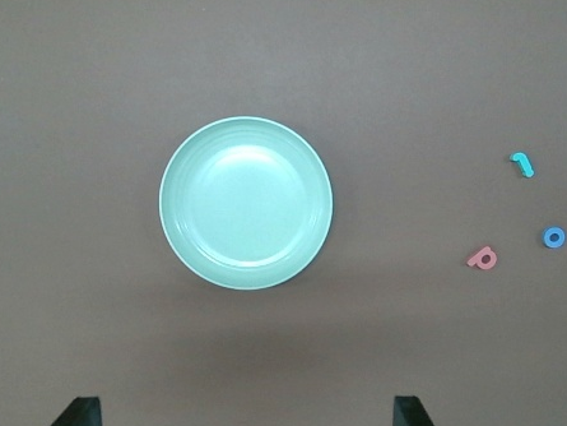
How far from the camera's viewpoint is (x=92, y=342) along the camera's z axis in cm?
60.5

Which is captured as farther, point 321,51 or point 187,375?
point 187,375

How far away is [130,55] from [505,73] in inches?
17.04

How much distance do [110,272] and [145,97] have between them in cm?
21.3

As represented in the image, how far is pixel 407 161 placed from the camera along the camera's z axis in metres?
0.581

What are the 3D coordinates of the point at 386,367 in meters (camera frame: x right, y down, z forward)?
(0.127, 0.191, 0.606)

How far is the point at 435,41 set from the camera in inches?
22.34

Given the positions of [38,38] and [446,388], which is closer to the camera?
[38,38]

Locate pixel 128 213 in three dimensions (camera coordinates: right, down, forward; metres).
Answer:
(-0.186, 0.001, 0.589)

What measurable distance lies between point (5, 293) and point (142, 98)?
0.293 metres

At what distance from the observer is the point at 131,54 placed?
0.570 metres

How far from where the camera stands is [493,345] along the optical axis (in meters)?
0.603

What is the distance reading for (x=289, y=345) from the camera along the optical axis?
0.603m

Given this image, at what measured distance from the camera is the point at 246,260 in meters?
0.586

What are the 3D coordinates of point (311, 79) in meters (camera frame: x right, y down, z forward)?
(0.032, -0.153, 0.573)

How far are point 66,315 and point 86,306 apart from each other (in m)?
0.027

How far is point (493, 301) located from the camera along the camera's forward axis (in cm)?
59.7

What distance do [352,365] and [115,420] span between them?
30.6 centimetres

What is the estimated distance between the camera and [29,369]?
0.609 m

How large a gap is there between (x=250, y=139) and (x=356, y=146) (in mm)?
124
